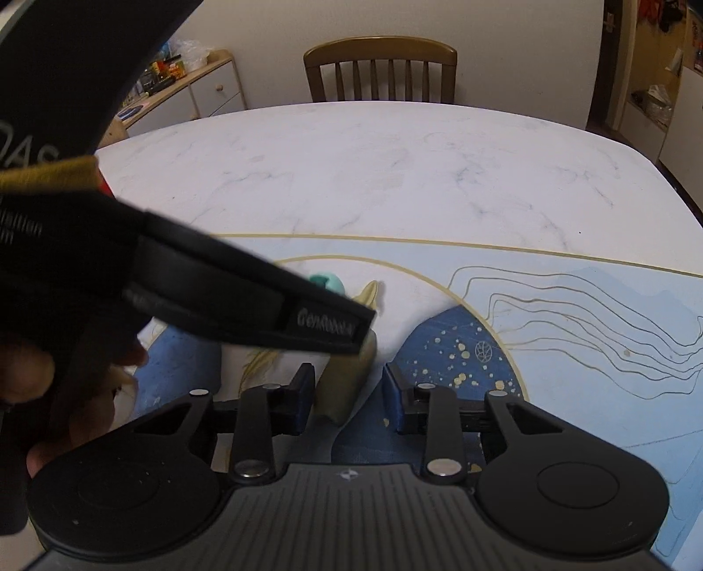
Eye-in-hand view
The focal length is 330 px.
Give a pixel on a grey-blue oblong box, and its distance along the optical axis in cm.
I don't see any grey-blue oblong box in this image.
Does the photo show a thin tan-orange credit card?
no
Locate an olive oblong eraser and estimate the distance from the camera (cm).
339,389, 15.1 centimetres
